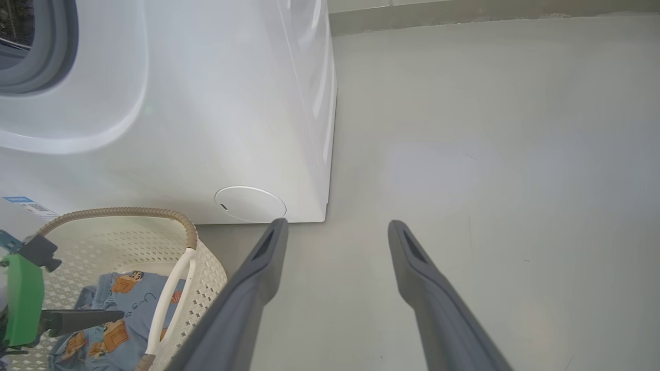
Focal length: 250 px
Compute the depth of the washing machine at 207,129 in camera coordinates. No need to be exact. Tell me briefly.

Relative to the camera, the washing machine at 207,129 sits at a depth of 10 in.

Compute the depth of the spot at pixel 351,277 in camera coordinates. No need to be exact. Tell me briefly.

Relative to the camera, the spot at pixel 351,277 sits at a depth of 14 in.

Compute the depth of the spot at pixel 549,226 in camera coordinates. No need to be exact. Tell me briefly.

Relative to the camera, the spot at pixel 549,226 sits at a depth of 14 in.

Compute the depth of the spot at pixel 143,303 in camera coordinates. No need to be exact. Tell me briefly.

Relative to the camera, the spot at pixel 143,303 sits at a depth of 13 in.

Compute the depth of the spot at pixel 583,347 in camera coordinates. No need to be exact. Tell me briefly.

Relative to the camera, the spot at pixel 583,347 sits at a depth of 11 in.

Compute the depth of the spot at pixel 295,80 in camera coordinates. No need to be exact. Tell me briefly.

Relative to the camera, the spot at pixel 295,80 sits at a depth of 10 in.

